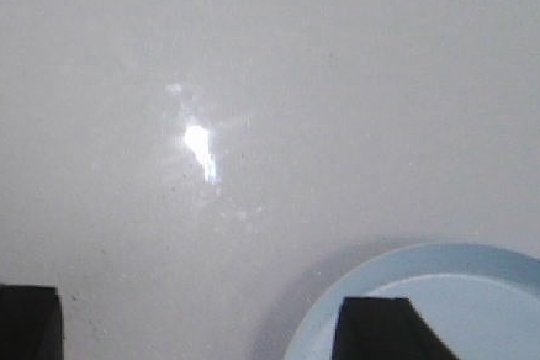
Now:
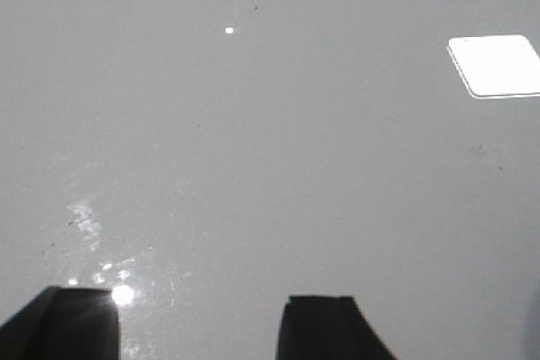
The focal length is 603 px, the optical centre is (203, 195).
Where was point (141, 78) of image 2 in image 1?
out of view
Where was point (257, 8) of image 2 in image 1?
out of view
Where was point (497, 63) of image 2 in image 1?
out of view
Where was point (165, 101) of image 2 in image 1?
[300, 11]
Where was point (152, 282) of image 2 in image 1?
[282, 238]
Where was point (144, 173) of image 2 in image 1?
[275, 104]
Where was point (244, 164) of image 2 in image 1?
[389, 99]
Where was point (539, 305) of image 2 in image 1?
out of view
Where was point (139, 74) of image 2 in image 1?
out of view
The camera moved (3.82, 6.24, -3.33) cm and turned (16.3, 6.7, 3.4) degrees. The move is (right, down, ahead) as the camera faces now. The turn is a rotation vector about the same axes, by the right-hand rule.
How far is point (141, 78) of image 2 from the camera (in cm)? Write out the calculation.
Same point in image 1: out of view, so can't triangulate
Estimated depth ≈ 45.5 cm
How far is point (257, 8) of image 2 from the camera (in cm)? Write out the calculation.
Same point in image 1: out of view, so can't triangulate
Estimated depth ≈ 51.1 cm
